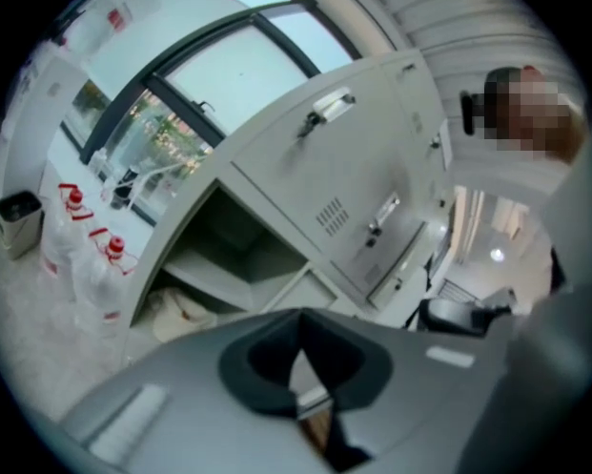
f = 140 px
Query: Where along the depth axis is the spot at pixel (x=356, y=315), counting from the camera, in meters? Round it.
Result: 0.24 meters
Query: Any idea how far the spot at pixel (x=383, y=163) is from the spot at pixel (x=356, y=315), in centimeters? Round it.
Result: 35 centimeters
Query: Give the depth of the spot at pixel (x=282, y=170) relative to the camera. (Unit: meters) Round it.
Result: 0.22 meters
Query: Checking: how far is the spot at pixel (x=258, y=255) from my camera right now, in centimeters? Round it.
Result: 54 centimeters
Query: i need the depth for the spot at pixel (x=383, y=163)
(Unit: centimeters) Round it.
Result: 30 centimeters
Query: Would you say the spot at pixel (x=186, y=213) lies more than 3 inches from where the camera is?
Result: yep
